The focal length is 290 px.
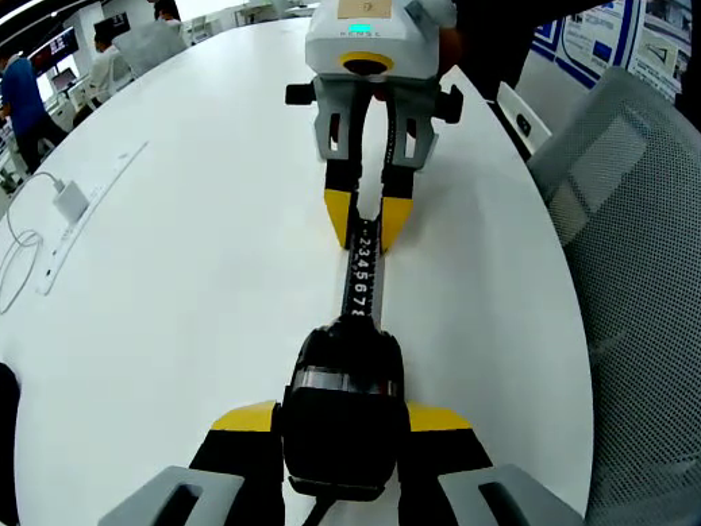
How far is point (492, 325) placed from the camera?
0.627 feet

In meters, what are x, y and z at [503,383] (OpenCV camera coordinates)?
(0.106, 0.084, 0.166)

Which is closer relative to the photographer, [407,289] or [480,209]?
[407,289]

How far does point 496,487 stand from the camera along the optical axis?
4.8 cm

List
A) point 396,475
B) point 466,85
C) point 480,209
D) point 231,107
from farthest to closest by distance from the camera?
point 466,85 > point 231,107 > point 480,209 > point 396,475

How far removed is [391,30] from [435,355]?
0.191 metres

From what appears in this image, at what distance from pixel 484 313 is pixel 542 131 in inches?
18.88

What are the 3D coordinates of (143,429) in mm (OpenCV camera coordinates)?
(-154, 123, 144)

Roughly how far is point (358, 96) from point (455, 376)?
0.675 ft

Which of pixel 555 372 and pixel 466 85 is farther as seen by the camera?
pixel 466 85

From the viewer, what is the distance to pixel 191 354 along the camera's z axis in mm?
181

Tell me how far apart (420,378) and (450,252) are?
107 millimetres

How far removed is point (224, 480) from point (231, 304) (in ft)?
0.540

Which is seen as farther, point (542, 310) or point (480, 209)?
point (480, 209)

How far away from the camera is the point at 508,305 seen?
20.0 cm

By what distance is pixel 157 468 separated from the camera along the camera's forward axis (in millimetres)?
128

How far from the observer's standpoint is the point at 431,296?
0.677 ft

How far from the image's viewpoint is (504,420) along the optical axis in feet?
0.498

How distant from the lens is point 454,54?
0.151 meters

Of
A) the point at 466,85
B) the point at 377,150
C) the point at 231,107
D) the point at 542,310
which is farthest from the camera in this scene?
the point at 466,85

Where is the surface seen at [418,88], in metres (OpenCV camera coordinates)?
(0.046, -0.119, 0.165)

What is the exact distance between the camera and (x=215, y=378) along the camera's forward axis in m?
0.172

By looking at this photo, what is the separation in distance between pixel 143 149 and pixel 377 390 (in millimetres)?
500
